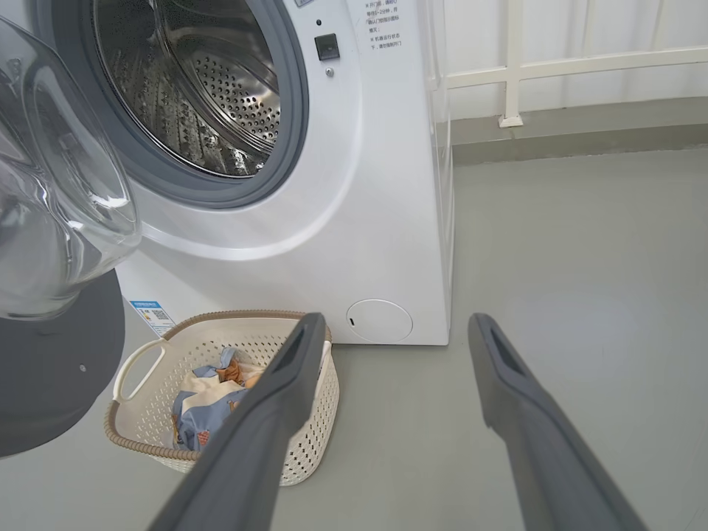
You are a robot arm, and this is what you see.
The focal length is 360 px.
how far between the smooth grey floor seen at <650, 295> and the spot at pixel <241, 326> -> 67 centimetres
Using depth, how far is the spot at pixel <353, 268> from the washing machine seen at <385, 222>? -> 9 centimetres
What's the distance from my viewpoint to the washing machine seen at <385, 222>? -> 44 centimetres
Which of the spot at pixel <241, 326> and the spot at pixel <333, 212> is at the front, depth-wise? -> the spot at pixel <333, 212>
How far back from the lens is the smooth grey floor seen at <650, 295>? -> 56 centimetres
